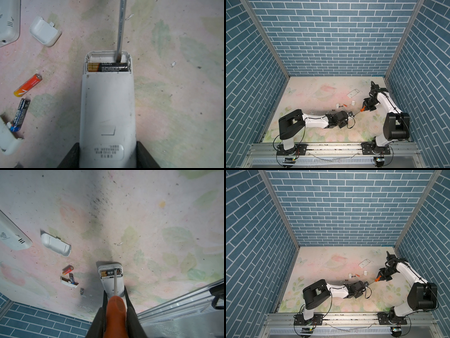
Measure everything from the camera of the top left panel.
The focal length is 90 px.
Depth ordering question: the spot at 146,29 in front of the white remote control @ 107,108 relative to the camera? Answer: no
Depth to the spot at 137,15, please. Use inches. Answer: 5.1 in from the camera.
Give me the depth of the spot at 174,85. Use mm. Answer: About 103 mm.
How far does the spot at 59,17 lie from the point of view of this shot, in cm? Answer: It's about 15.6 cm away.
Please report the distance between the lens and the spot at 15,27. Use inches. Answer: Close to 6.4 in.
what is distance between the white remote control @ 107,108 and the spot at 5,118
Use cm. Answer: 17.1 cm
